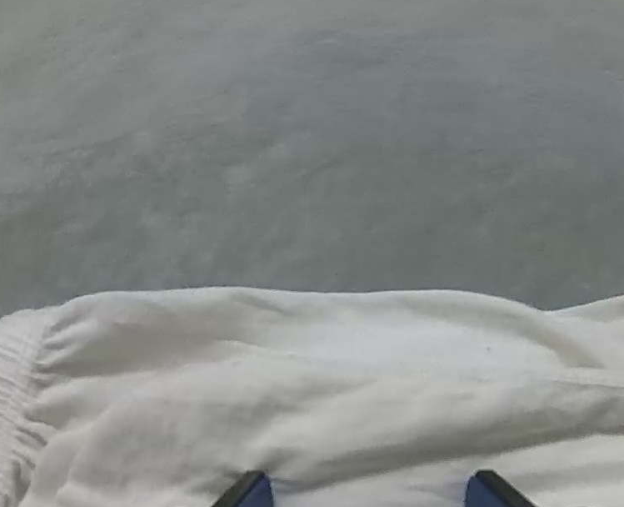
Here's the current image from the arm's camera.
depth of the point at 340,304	180 millimeters.
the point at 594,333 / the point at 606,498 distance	53 millimeters.
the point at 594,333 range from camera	169 millimeters.
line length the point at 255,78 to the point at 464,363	238 millimeters.
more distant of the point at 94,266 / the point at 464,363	The point at 94,266.
